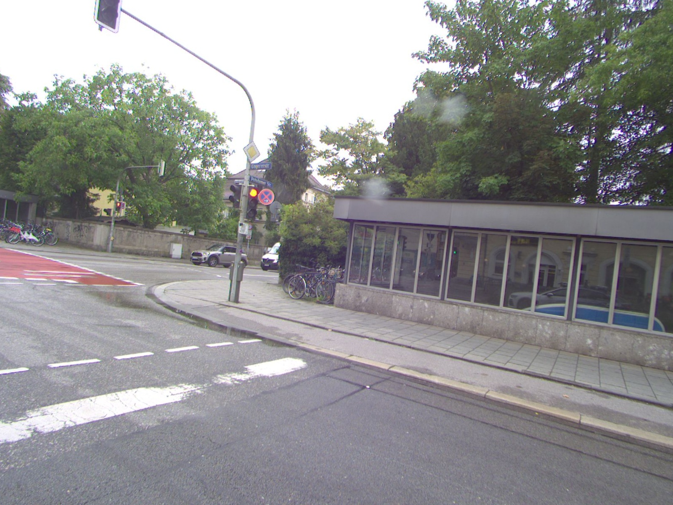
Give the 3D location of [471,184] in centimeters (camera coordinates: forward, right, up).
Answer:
(1223, 400, 193)

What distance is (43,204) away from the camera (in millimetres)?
32763

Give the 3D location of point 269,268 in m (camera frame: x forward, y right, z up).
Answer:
(33.19, -5.32, -1.25)

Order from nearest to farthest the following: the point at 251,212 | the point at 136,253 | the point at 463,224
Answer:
the point at 463,224, the point at 251,212, the point at 136,253

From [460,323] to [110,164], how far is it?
27.4 metres

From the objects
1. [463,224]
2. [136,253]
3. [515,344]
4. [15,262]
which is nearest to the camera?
[515,344]

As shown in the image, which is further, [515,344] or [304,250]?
[304,250]

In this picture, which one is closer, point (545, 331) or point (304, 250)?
point (545, 331)

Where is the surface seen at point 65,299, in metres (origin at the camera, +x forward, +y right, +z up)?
(8.92, -5.74, -0.95)

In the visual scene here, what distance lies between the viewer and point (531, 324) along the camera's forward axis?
918cm

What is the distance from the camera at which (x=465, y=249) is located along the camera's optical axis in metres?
14.0

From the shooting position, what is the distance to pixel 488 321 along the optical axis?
9.69m

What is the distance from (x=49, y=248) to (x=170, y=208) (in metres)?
9.25

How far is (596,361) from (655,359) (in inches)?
42.4

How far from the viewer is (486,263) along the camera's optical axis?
1365 cm

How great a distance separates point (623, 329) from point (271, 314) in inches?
297

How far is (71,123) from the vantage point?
24.8 m

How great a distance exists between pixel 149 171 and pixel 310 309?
987 inches

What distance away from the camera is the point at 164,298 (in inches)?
421

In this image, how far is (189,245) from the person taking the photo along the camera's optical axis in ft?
109

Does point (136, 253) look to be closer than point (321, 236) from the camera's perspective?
No

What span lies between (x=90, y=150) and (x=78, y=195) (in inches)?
279

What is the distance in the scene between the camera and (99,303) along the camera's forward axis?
29.5 feet
